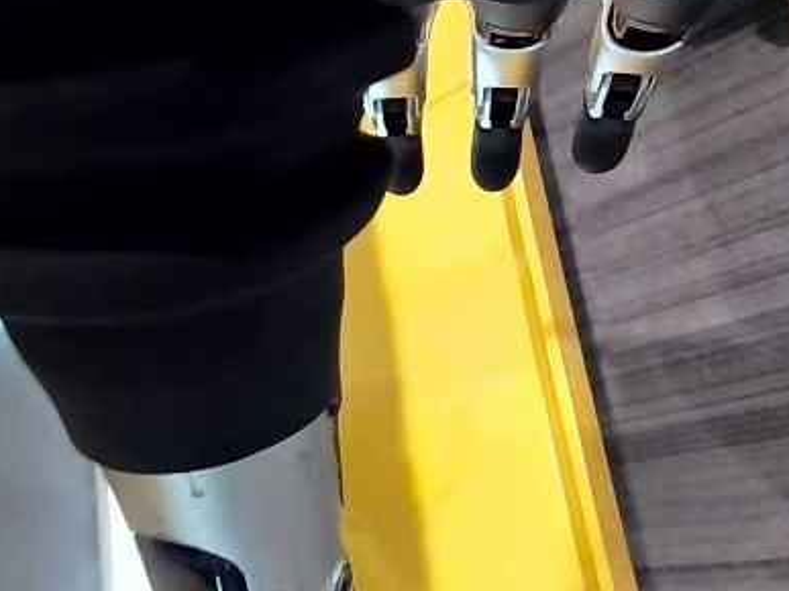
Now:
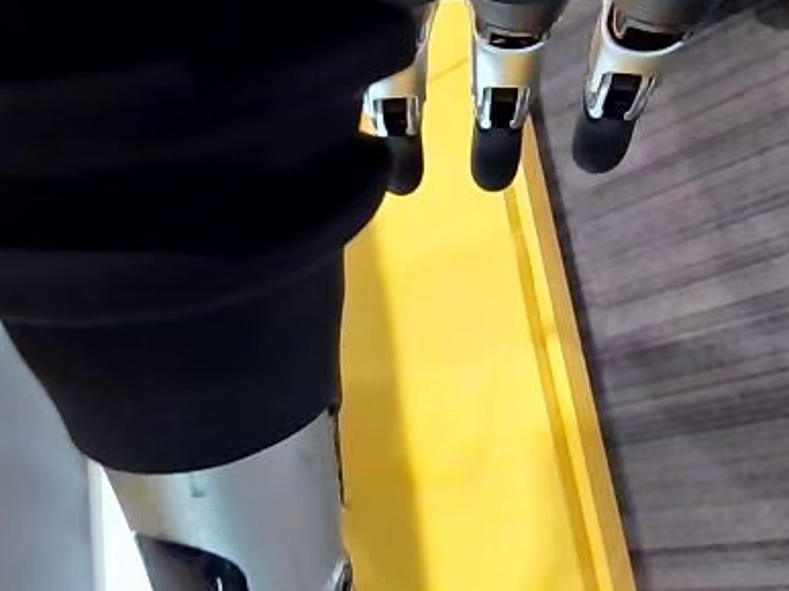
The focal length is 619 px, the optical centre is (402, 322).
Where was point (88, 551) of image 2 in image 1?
[95, 566]
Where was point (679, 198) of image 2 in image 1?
[683, 215]
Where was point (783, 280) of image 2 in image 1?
[788, 298]
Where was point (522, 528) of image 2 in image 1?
[530, 553]
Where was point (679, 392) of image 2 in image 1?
[685, 409]
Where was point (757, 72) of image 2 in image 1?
[760, 89]
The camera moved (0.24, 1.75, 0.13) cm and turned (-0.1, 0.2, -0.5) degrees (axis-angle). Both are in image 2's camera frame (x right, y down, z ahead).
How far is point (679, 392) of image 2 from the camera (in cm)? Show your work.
In image 1: (685, 409)
Lens distortion: small
Without the rotation = (685, 409) rotated by (0.1, -0.2, 0.5) degrees = (682, 410)
Disparity in y = 410 − 392 = 18 px
Pixels from centre = 410 − 322 = 88 px
Depth = (focal length × move down − pixels from centre × move ahead) ÷ disparity = (619 × 1.75 − 88 × 0.13) ÷ 18 = (1083.25 − 11.44) ÷ 18 = 1071.81 ÷ 18 = 59.5 cm
